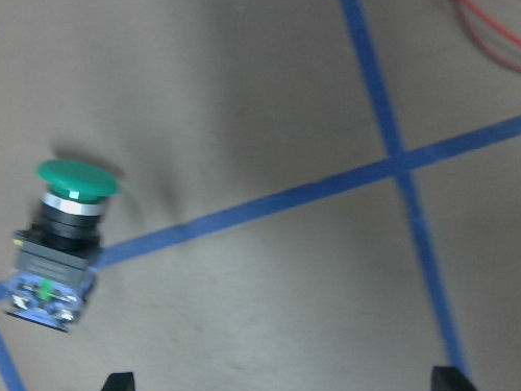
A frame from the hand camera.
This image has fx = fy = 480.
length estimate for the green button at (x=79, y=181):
4 cm
